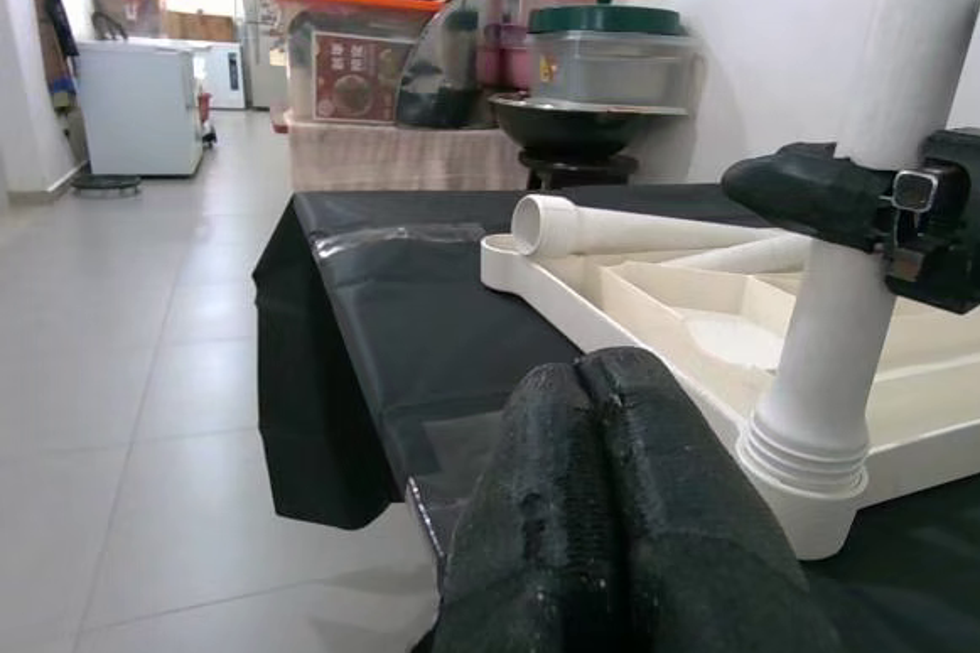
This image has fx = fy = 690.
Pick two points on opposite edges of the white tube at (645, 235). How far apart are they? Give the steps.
True size ~ 20.6 cm
Endpoints: (511, 223), (738, 244)
Size in pixels = sqrt((738 - 511)**2 + (244 - 223)**2) = 228 px
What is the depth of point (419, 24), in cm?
149.0
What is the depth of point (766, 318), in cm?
53.0
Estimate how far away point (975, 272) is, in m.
0.232
